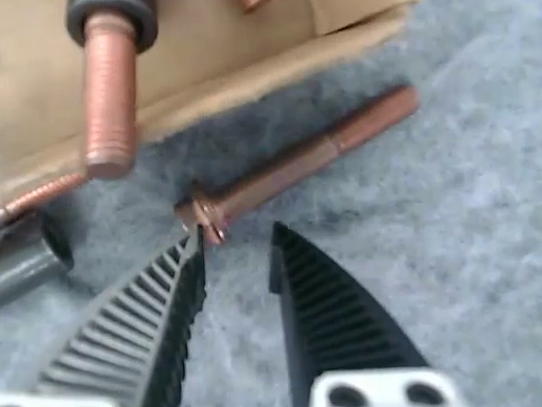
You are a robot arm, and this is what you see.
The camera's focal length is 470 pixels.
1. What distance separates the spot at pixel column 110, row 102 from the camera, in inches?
3.2 inches
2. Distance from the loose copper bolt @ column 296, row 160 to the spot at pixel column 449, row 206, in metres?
0.052 metres
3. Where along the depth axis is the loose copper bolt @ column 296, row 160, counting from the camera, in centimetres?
12.7 centimetres
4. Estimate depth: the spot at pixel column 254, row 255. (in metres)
0.137 metres
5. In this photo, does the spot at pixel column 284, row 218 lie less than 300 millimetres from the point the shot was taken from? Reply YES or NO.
YES
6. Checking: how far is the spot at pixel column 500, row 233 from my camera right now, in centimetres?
15.1 centimetres
